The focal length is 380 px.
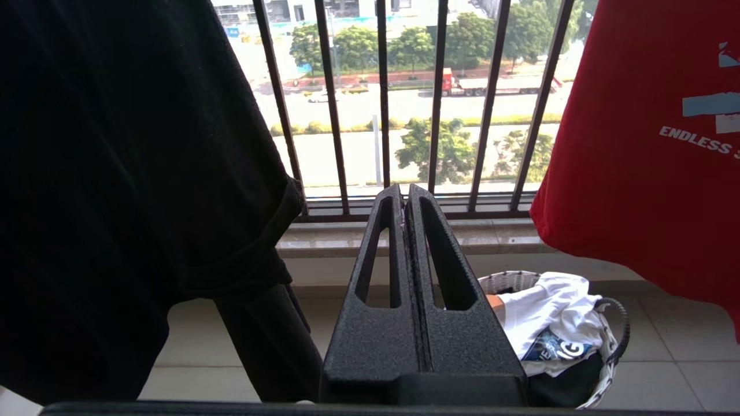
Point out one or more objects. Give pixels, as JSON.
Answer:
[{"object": "laundry basket", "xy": [509, 281]}]

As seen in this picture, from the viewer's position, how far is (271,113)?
1.393 m

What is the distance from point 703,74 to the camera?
0.379 meters

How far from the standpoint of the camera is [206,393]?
1113mm

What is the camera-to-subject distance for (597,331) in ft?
2.530
